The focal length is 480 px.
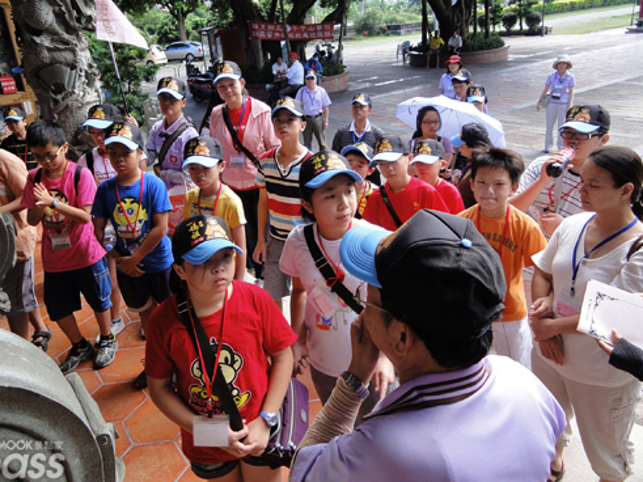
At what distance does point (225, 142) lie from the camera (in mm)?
4555

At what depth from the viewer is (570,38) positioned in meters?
29.7

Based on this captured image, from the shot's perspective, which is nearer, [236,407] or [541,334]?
[236,407]

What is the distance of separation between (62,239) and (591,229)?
11.3 feet

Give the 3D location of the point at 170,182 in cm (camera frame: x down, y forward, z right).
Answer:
(-57, 465, -147)

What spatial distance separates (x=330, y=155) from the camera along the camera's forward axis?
7.94 ft

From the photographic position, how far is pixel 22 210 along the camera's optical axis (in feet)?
12.2

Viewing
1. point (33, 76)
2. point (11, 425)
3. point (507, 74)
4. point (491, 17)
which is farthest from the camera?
point (491, 17)

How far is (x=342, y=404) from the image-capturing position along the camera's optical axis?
4.46 feet

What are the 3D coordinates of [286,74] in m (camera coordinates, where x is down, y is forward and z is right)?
(-5.09, 14.61, -1.08)

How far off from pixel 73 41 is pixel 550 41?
29586mm

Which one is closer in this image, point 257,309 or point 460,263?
point 460,263

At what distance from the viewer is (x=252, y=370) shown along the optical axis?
2040 millimetres

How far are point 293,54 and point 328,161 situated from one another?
13.3m

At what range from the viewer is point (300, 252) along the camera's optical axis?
2.45m

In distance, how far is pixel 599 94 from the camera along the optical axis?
13835 millimetres

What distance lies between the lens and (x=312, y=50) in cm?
3325

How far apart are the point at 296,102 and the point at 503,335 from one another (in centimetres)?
232

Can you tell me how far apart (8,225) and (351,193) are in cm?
151

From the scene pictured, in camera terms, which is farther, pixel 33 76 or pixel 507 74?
pixel 507 74

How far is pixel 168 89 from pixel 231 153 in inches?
36.4

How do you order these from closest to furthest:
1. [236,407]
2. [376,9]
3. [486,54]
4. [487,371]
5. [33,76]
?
[487,371], [236,407], [33,76], [486,54], [376,9]

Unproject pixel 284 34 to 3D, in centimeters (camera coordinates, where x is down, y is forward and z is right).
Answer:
(-680, 1579, -122)
